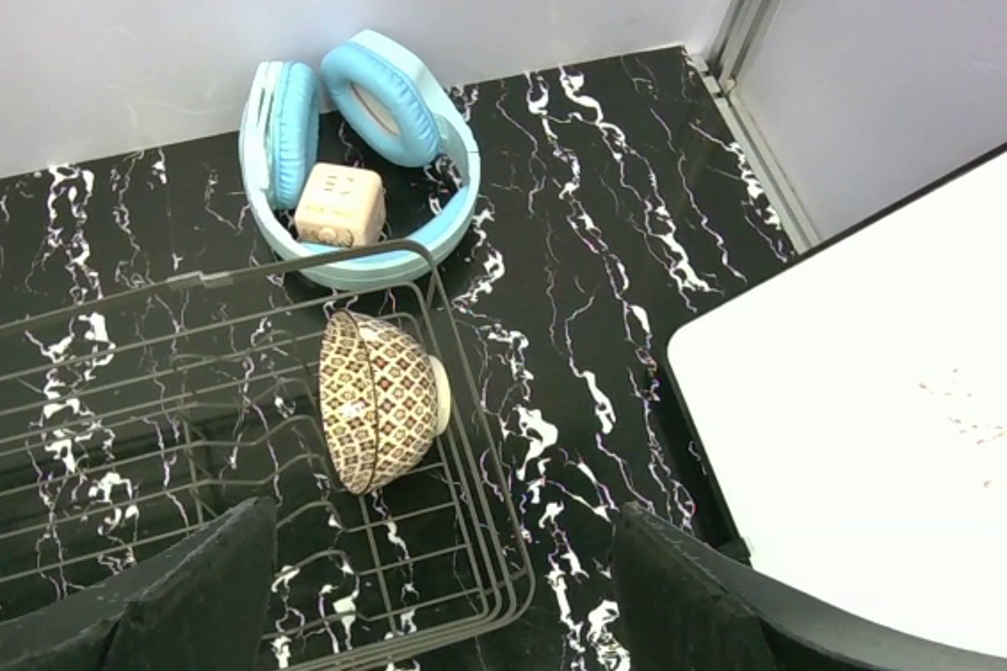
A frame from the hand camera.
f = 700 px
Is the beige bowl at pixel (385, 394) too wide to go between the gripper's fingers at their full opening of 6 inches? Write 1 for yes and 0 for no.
0

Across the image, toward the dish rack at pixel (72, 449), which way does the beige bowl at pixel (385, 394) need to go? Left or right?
left

